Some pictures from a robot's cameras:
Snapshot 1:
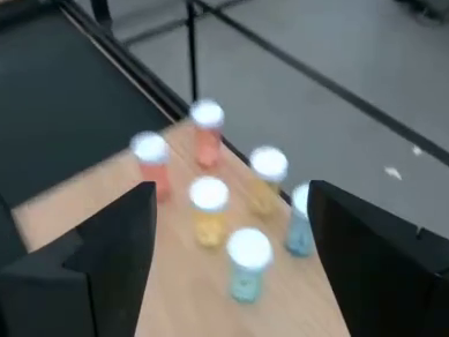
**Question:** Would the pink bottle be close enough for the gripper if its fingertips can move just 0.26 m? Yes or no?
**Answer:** yes

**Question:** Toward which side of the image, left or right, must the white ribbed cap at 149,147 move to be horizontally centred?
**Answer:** right

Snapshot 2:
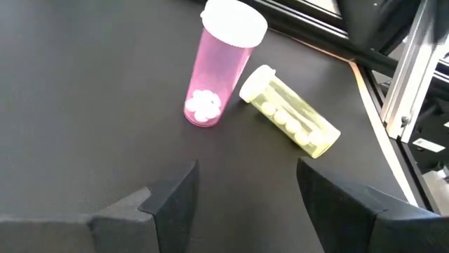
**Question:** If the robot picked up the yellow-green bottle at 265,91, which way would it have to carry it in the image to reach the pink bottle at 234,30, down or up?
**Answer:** up

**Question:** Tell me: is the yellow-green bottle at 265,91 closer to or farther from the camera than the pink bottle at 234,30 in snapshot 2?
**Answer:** farther

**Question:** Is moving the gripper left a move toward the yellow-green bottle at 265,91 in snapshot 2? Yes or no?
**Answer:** no

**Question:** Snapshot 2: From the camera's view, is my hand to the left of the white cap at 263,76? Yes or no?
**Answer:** yes

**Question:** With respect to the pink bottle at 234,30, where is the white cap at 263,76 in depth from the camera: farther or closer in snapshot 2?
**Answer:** farther

